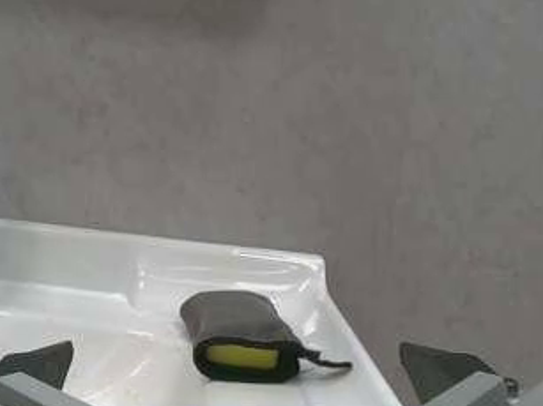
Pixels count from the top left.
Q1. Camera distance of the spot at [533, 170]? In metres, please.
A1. I'd estimate 0.871 m.

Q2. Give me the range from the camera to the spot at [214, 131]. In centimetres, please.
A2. 81.5 cm or so.

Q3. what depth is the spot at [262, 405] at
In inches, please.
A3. Approximately 23.0 in.

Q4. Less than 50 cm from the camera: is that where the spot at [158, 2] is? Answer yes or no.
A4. No.

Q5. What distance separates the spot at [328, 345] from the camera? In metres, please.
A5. The camera is 0.677 m from the spot at [328, 345].

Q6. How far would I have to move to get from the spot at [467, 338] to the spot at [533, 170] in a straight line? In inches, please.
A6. It comes to 8.8 in.

